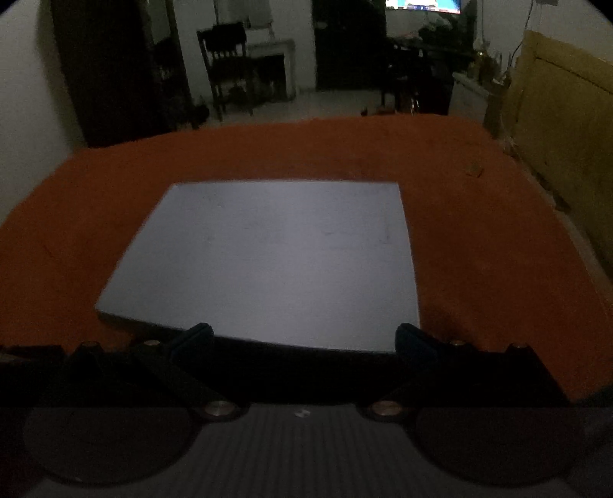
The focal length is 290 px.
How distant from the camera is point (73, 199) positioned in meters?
0.754

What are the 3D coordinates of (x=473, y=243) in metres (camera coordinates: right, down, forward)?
(0.319, -0.038, 0.491)

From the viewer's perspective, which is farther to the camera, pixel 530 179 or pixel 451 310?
pixel 530 179

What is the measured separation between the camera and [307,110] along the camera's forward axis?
2.465 meters

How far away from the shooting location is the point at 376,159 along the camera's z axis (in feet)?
2.339

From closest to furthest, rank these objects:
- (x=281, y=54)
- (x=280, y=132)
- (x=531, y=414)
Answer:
(x=531, y=414) < (x=280, y=132) < (x=281, y=54)

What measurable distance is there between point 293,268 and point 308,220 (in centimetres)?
8.2

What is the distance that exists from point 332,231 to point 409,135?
25.90 inches

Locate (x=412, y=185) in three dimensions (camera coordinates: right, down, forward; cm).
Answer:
(24.4, -17.9, 62.3)

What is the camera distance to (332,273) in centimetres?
31.6

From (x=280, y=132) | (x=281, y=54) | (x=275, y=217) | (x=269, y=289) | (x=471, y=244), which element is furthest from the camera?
(x=281, y=54)

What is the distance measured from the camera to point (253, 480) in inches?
1.46

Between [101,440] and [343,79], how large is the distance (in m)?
3.584

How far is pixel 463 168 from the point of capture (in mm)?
673

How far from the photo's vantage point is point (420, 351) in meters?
0.099

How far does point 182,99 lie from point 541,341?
2.437 meters

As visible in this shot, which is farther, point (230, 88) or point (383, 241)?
point (230, 88)

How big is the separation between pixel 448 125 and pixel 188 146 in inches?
36.96

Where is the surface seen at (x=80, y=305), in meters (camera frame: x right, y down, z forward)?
(-0.469, 0.088, 0.457)

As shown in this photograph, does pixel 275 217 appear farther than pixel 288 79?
No

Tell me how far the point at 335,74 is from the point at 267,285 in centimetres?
335.8

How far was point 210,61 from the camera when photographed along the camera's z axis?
7.041 ft

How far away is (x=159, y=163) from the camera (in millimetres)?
830
